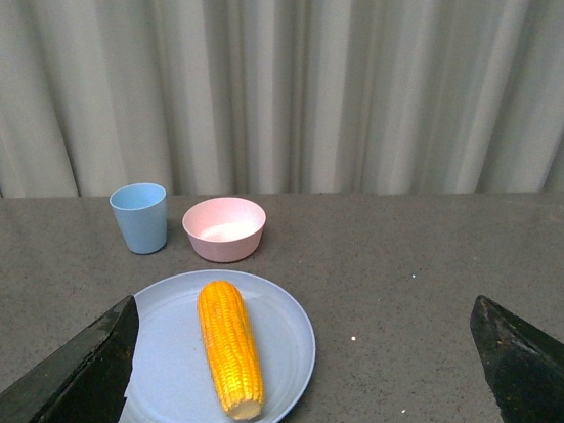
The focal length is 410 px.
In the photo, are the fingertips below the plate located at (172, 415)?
no
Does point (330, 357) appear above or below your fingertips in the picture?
below
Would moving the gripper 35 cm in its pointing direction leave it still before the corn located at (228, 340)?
no
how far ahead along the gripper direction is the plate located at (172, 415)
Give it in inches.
5.9 in
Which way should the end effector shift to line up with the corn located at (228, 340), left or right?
left
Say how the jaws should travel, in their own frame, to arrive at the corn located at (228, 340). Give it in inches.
1.6 in to the left, 8.8 in down and 7.7 in forward
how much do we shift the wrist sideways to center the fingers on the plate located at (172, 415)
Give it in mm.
90 mm to the left
